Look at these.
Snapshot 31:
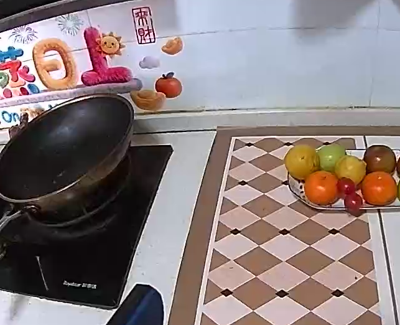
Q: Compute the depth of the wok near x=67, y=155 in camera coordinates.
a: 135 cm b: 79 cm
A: b
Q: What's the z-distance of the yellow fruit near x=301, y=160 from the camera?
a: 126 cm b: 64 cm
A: b
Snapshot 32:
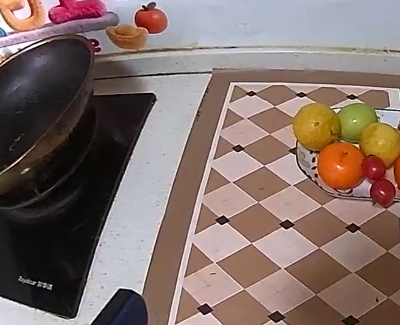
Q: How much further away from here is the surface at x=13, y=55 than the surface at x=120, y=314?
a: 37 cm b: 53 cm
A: b
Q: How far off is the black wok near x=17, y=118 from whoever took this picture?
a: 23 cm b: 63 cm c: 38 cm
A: b
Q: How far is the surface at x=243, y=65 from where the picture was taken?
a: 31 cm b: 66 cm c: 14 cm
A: b
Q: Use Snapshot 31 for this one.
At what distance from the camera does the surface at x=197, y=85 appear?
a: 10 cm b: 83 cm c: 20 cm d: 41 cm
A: b
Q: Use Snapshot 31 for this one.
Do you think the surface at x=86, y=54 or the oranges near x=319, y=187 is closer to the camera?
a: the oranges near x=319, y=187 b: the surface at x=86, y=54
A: a
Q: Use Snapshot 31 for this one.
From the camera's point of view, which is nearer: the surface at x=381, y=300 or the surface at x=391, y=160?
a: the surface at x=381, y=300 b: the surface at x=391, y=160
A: a
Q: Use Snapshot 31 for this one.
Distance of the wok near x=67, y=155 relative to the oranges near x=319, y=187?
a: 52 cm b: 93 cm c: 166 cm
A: a
